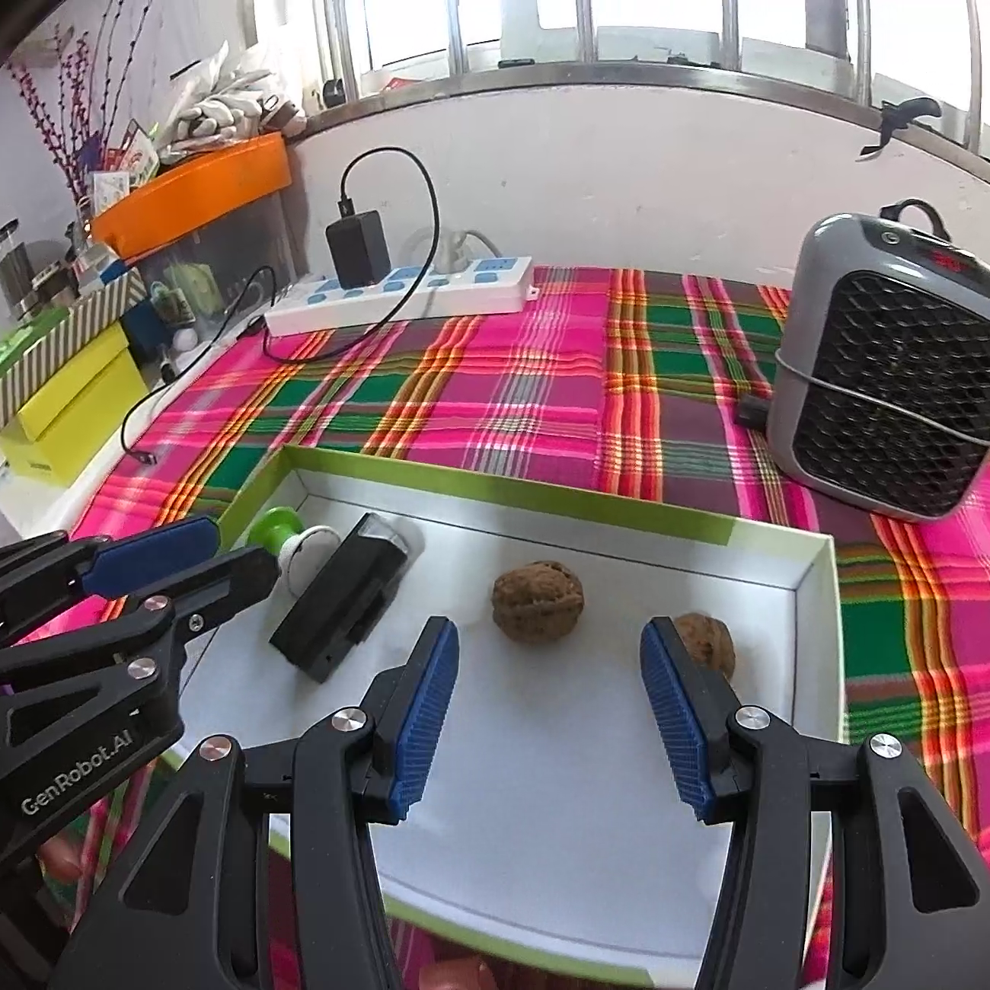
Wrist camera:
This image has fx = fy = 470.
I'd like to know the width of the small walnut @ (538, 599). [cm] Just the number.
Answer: 3.0
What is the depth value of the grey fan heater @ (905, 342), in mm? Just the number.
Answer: 130
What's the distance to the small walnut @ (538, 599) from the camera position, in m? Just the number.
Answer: 0.149
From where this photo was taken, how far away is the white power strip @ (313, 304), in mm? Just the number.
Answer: 356
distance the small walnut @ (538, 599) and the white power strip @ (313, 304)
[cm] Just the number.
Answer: 36.3
